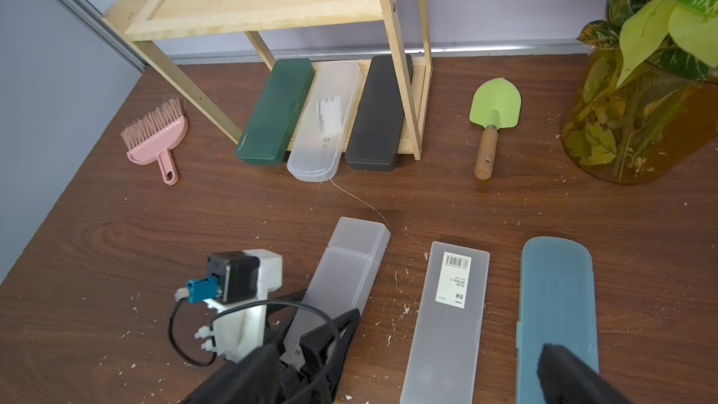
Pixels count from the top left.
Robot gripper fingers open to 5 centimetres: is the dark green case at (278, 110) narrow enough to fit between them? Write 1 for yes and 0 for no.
0
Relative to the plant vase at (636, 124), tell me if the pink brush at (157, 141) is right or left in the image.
left
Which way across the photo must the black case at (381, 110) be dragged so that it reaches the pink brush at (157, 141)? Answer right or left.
left
